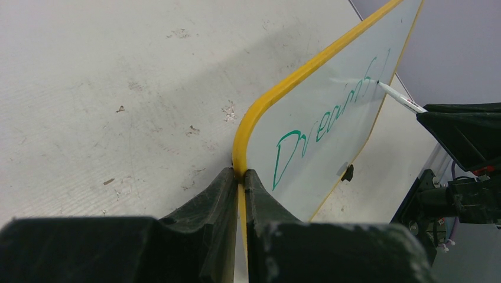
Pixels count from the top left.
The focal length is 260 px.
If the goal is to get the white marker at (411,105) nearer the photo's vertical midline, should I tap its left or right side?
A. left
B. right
B. right
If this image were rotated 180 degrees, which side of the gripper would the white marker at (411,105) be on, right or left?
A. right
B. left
B. left
